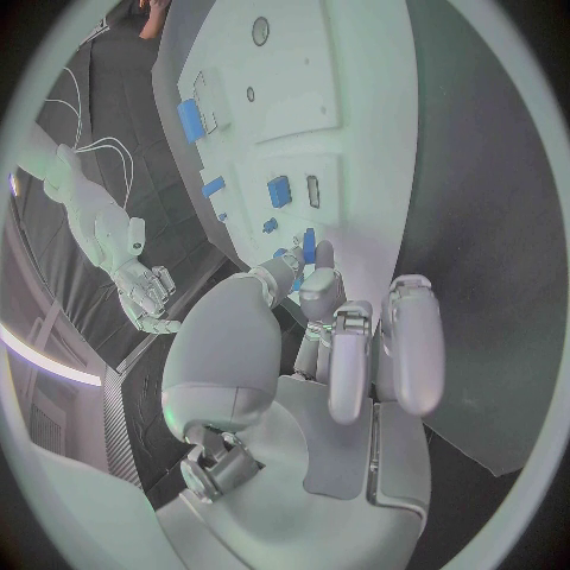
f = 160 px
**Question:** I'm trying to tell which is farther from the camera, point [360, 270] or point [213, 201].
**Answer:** Point [213, 201].

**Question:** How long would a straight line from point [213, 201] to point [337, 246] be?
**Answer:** 29.4 centimetres.

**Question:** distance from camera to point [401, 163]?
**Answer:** 7.3 centimetres.

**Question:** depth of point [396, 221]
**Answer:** 9.6 centimetres.

